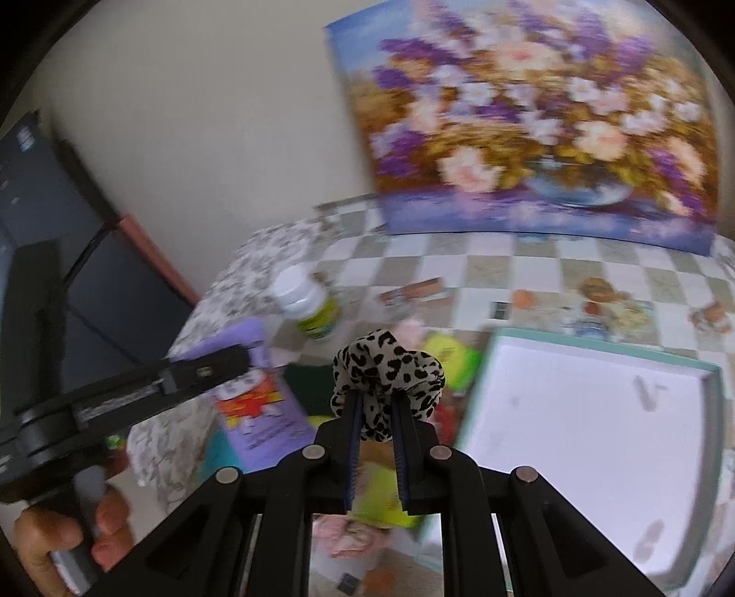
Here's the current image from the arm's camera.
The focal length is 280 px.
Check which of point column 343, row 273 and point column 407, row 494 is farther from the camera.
point column 343, row 273
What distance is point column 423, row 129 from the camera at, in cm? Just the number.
32.8
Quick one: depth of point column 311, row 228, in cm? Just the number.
61.1
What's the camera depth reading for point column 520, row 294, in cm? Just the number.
30.8
